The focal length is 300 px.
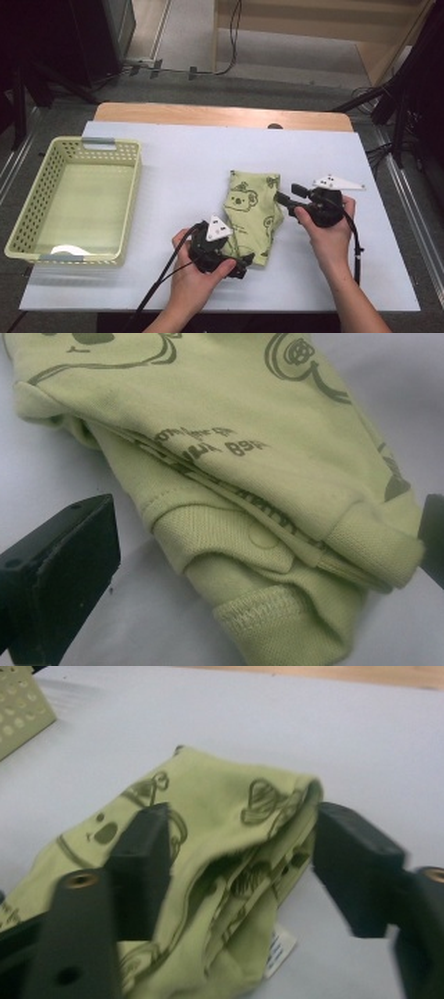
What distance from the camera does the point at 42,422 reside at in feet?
0.32

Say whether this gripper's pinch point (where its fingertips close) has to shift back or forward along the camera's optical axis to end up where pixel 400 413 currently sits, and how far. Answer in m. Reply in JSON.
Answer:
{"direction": "forward", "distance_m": 0.074}

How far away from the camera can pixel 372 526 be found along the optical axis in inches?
3.04

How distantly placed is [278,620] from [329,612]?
0.01m

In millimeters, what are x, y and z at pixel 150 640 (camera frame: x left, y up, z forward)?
(21, -43, 92)

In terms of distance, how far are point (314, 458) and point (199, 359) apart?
0.195ft

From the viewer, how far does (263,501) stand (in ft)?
0.28

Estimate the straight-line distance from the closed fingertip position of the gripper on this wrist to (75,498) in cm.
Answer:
6.9

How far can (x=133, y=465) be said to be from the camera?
8.4cm

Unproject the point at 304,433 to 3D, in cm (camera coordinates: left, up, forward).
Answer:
(-2.8, 2.2, 10.1)

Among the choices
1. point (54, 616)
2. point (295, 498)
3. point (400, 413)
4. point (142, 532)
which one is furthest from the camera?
point (400, 413)

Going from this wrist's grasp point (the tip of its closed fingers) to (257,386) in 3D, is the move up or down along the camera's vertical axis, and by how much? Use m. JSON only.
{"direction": "up", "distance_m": 0.044}

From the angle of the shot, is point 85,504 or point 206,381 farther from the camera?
point 206,381

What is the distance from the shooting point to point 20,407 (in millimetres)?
89

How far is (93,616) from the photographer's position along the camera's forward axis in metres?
0.09

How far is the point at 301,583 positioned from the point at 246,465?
0.04 meters

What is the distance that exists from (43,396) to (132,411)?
0.97 inches

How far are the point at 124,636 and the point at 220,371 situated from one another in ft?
0.31

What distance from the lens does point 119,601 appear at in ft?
0.32

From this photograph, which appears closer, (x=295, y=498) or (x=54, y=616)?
(x=54, y=616)

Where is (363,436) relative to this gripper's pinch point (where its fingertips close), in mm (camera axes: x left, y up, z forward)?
(-41, 27, 3)

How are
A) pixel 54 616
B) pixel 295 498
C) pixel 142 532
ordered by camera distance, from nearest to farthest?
pixel 54 616, pixel 295 498, pixel 142 532

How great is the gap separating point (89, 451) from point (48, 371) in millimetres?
44

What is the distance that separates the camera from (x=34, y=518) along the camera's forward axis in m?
0.11

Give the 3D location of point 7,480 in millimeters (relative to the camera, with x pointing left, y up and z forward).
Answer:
(79, 7, 114)

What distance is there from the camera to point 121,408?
0.276 ft

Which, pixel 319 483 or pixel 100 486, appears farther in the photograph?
pixel 100 486
